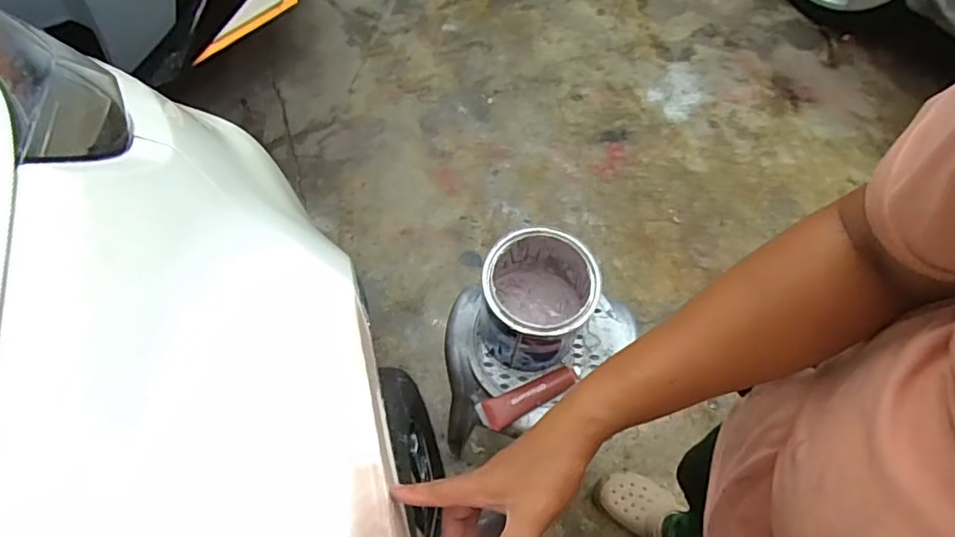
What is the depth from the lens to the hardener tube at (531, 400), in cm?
91.5
